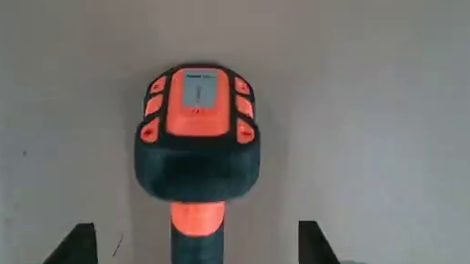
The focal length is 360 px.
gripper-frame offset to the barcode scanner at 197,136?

left by 0.3 cm, up by 3.4 cm, forward by 3.0 cm

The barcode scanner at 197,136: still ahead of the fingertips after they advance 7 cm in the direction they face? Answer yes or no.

no

